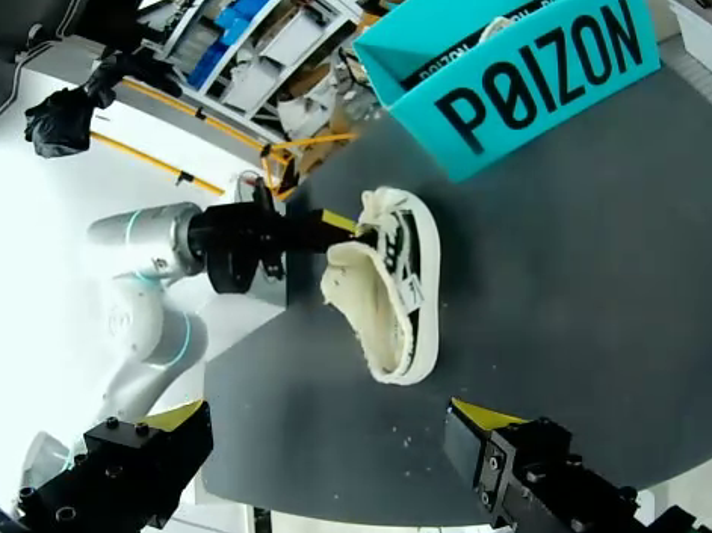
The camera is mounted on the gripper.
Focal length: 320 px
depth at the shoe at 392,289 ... 32.6 cm.
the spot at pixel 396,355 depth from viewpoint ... 34.9 cm.
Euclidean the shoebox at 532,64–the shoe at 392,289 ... 30.1 cm.
